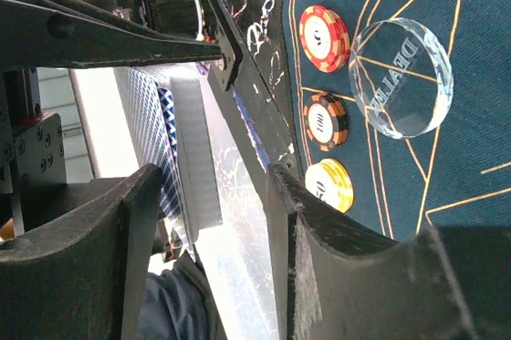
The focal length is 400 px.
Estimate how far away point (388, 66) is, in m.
0.209
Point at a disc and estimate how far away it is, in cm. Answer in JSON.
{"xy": [323, 32], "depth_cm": 24.9}
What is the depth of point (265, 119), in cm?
40.3
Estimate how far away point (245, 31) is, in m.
0.391
